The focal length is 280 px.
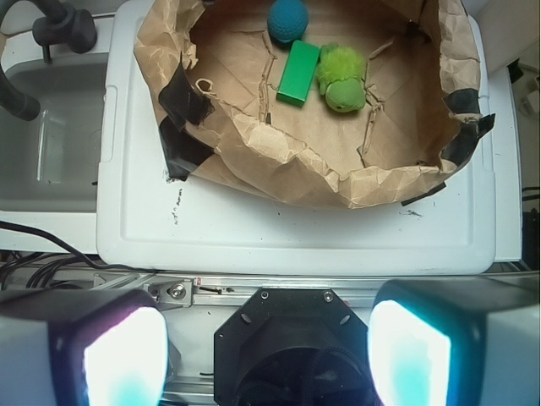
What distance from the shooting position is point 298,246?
0.295m

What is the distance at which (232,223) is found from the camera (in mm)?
297

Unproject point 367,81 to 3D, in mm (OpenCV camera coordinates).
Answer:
(118, -134, 291)

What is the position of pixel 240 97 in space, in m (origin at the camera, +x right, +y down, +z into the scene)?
(-0.018, -0.117, 0.297)

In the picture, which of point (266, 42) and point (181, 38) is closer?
point (181, 38)

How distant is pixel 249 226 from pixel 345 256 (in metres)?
0.106

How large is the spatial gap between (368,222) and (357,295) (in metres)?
0.079

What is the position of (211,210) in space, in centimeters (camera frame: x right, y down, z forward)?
(-4.8, 0.3, 29.9)

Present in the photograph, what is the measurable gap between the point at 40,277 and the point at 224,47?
33.9 cm

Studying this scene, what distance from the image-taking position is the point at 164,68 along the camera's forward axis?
0.204m

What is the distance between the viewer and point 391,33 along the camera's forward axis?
0.290 meters

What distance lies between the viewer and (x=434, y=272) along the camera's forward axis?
0.954 feet

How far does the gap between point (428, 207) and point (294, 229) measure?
150 millimetres

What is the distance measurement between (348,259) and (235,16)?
294mm

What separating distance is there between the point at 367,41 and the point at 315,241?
226 millimetres

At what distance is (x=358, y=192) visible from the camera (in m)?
0.197

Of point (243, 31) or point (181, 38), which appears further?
point (243, 31)

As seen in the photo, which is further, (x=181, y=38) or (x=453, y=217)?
(x=453, y=217)

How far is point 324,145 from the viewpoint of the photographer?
294 mm

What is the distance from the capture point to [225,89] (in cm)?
29.8

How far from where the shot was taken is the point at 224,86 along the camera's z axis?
0.298 metres
